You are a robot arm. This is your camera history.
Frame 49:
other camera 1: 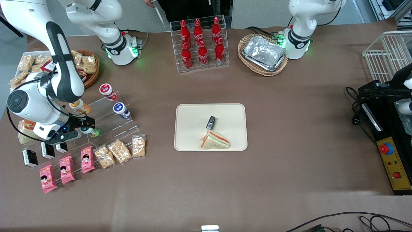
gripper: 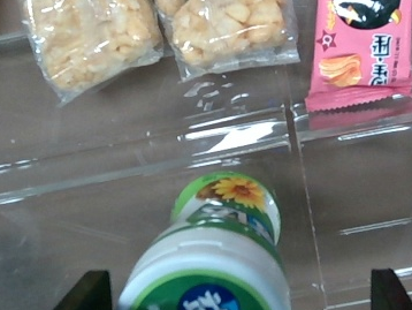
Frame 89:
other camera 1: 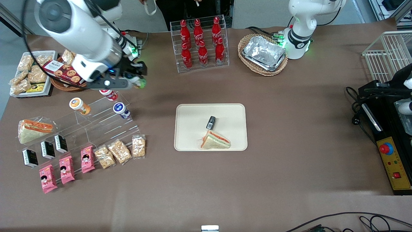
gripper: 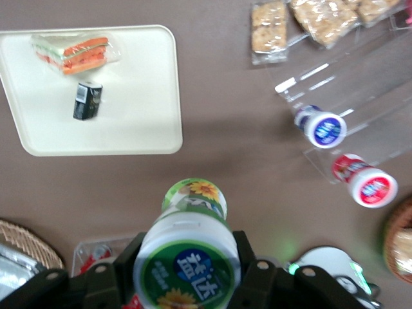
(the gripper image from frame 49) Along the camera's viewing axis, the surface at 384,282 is 12.1 centimeters out.
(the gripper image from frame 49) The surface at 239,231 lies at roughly 15.2 centimeters from the camera.
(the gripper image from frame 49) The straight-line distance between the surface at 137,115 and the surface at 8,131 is 8.7 centimeters.
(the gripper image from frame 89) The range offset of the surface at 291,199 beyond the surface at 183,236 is 49.1 centimeters.
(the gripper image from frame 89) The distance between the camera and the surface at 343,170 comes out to 38.3 centimeters.
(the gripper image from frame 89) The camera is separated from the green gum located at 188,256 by 11.7 centimeters.
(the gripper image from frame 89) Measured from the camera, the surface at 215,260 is 11.8 centimeters away.
